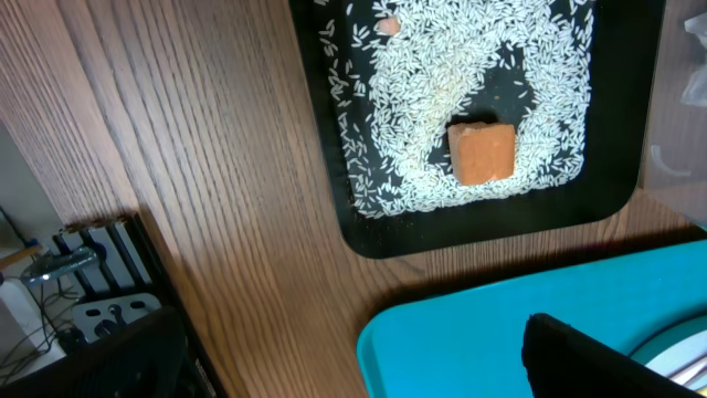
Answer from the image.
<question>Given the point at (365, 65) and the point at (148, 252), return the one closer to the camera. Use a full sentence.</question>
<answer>Checking the point at (365, 65) against the point at (148, 252), the one with less depth is the point at (365, 65).</answer>
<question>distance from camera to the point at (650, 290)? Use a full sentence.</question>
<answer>Relative to the camera, the point at (650, 290) sits at a depth of 30.3 cm.</answer>
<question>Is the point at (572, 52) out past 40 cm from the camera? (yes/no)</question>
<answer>No.</answer>
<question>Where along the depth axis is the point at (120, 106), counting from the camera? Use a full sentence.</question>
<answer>From the lens, the point at (120, 106) is about 23.4 cm away.</answer>
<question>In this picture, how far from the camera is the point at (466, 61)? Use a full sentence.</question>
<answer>From where the picture was taken, the point at (466, 61) is about 22.3 cm away.</answer>
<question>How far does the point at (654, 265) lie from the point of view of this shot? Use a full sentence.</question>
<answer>The scene depth at the point at (654, 265) is 29.3 cm.</answer>
